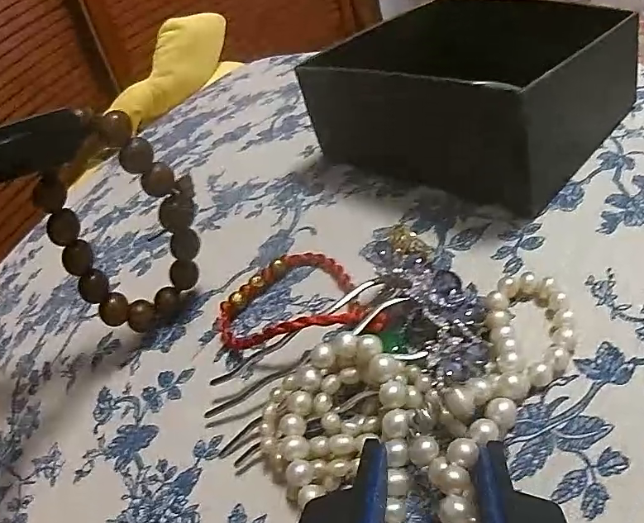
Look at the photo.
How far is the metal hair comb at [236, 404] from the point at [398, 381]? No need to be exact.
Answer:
Somewhere around 6cm.
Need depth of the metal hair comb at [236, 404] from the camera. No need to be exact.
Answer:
It's 17cm away.
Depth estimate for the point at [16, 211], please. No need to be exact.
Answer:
Around 80cm.
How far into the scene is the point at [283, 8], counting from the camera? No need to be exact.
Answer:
It's 115cm away.
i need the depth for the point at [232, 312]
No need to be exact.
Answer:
The camera is 20cm from the point at [232, 312].
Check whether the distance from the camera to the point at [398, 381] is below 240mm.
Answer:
yep
